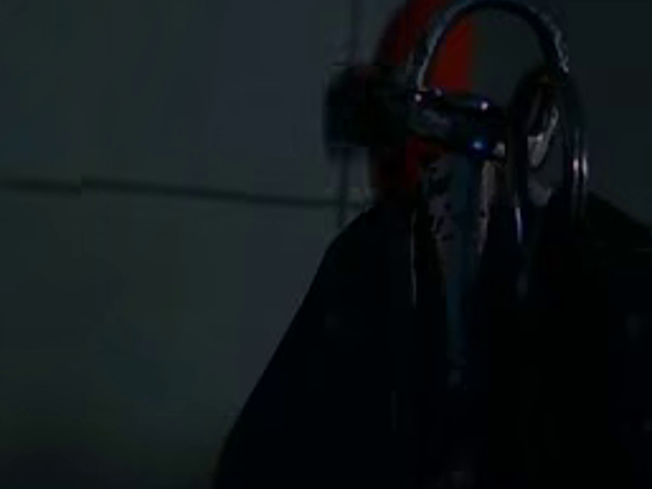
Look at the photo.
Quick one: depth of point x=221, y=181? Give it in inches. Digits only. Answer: 26.6
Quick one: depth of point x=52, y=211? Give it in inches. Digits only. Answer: 27.0
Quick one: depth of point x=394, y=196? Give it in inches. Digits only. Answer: 3.7
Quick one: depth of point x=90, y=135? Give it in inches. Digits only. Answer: 27.0
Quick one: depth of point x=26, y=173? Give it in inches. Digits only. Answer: 27.0
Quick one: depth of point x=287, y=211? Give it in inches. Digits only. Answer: 26.5
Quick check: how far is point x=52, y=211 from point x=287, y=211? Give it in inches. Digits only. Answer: 6.1
